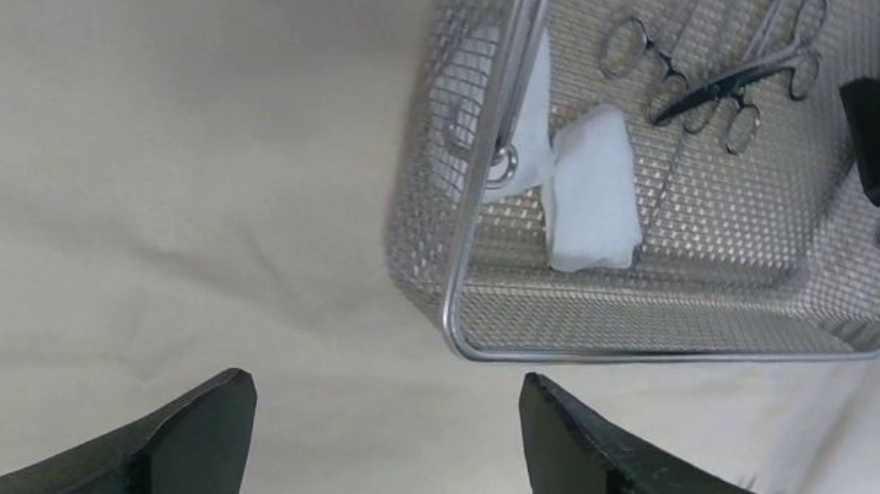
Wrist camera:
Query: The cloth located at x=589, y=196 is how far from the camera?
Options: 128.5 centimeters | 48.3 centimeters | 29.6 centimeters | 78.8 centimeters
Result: 29.6 centimeters
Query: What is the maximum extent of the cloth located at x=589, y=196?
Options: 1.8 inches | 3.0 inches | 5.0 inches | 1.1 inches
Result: 3.0 inches
